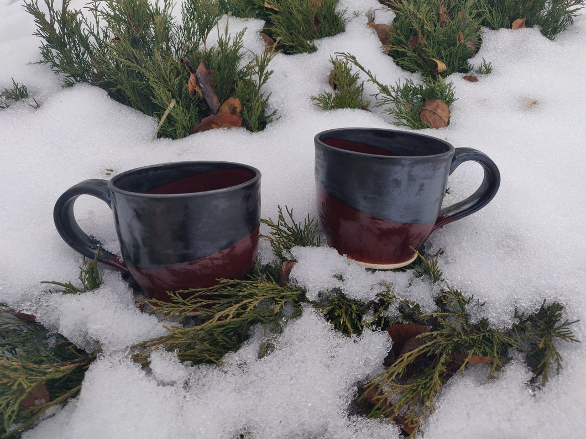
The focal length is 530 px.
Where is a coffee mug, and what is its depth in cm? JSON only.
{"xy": [173, 223], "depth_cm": 30.7}
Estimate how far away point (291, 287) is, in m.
0.346
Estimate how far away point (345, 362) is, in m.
0.318
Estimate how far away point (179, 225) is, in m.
0.308
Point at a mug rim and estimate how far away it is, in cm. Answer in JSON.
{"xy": [187, 194], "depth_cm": 29.9}
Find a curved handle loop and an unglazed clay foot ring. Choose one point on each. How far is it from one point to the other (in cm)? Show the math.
Curved handle loop: at (74, 227), depth ≈ 35.6 cm
Unglazed clay foot ring: at (387, 265), depth ≈ 36.4 cm
Offset across the image ≈ 21.3 cm
Depth offset = 36.4 - 35.6 = 0.8 cm
Total distance = √(offset across the image² + depth offset²) = √(21.3² + 0.8²) = 21.3 cm
